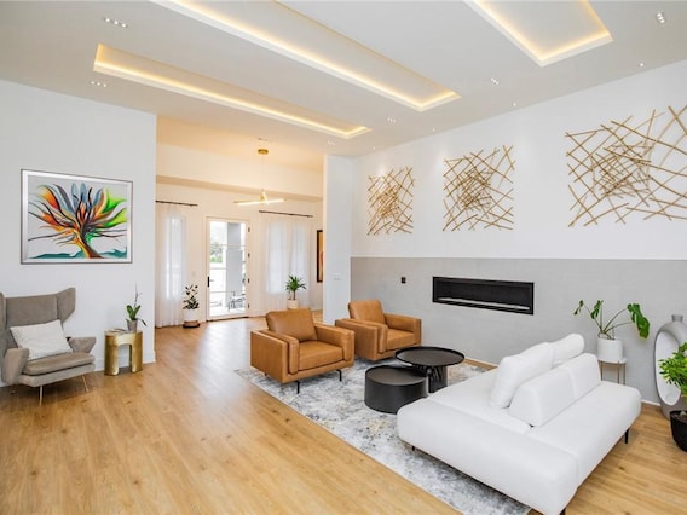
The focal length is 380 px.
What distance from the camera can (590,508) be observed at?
2.22m

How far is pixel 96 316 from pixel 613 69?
651 centimetres

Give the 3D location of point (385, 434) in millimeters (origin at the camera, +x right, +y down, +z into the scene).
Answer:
(354, 1488, 3145)

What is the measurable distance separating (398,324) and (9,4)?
523cm

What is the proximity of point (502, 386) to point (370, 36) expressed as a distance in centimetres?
301

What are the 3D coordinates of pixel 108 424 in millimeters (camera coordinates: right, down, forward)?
(-2073, 1479, 3388)

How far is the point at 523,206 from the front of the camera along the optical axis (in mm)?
4773

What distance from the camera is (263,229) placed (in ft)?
31.1

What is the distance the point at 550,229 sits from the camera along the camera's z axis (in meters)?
4.51

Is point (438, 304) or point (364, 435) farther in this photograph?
point (438, 304)

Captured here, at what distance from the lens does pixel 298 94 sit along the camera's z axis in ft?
14.5

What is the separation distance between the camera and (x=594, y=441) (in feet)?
7.31

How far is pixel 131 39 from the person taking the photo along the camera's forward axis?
3334 mm

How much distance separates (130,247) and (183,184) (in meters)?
3.40

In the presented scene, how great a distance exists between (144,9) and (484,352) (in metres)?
5.24

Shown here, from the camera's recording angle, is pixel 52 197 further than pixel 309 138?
No

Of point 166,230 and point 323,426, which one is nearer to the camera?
point 323,426

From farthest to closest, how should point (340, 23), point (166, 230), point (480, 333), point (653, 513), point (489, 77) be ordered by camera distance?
point (166, 230) > point (480, 333) > point (489, 77) > point (340, 23) > point (653, 513)

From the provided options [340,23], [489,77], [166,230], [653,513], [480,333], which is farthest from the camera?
[166,230]

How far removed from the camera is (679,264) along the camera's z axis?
3.55 metres

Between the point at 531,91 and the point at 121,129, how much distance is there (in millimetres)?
5065

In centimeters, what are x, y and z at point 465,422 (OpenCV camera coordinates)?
(79, 107, 242)

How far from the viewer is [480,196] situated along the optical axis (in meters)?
5.23
